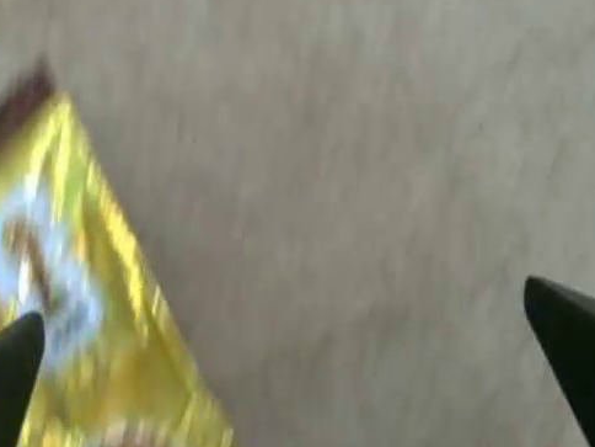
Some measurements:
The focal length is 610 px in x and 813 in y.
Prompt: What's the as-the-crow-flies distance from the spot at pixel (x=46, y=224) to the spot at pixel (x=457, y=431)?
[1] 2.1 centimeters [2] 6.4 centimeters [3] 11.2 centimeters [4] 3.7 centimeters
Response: [3]

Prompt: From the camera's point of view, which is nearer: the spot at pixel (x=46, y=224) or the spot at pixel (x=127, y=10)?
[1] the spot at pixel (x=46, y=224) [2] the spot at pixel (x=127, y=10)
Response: [1]

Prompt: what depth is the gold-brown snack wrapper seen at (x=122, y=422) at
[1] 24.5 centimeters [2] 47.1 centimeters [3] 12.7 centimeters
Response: [3]

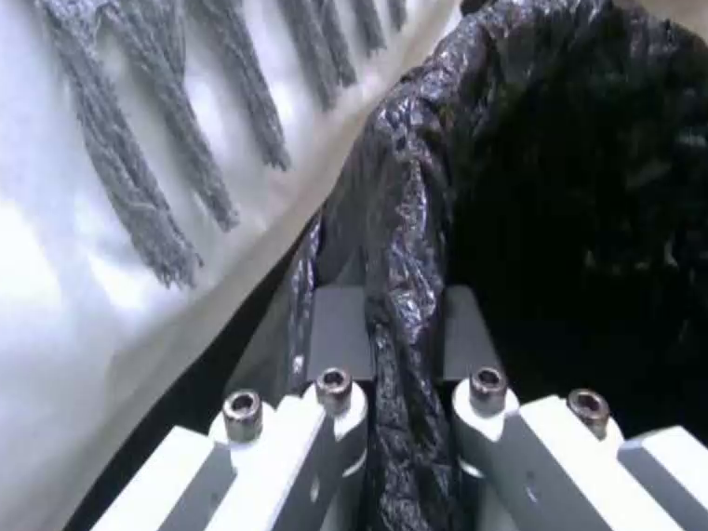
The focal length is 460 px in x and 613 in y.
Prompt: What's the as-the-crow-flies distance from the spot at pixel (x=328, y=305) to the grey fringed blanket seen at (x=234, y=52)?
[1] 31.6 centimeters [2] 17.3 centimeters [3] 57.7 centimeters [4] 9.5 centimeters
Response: [2]

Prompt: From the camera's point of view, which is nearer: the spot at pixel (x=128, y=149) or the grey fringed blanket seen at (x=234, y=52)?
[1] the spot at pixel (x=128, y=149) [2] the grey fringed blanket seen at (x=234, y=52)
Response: [1]

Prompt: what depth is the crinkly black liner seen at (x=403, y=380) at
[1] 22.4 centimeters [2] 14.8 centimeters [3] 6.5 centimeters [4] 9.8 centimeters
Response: [4]

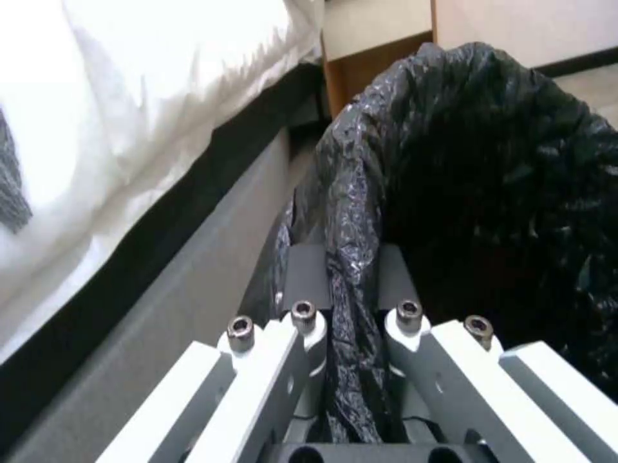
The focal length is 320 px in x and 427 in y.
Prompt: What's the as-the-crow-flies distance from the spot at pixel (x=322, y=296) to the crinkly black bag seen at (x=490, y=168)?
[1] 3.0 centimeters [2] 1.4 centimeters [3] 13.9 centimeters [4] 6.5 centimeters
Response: [3]

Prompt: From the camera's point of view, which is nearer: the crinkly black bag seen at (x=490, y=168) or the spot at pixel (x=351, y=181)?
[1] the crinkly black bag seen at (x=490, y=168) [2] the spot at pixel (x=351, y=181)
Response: [2]

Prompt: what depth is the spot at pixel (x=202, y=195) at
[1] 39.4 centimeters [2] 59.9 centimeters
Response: [2]

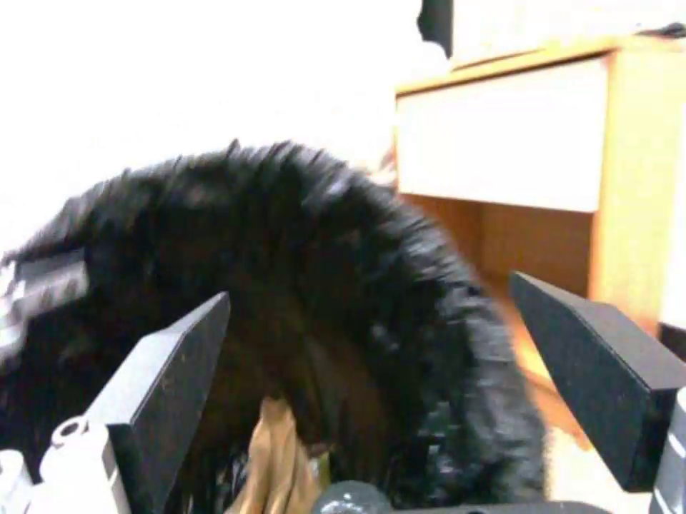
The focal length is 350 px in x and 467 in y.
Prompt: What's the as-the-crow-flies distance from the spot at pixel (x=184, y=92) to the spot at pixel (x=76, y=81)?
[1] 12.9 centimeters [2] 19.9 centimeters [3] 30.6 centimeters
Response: [1]

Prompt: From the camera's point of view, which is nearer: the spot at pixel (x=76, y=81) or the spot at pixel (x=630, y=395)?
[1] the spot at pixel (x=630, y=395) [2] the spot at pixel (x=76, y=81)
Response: [1]

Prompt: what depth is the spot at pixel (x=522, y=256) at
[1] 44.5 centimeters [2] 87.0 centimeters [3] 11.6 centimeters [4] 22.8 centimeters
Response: [2]

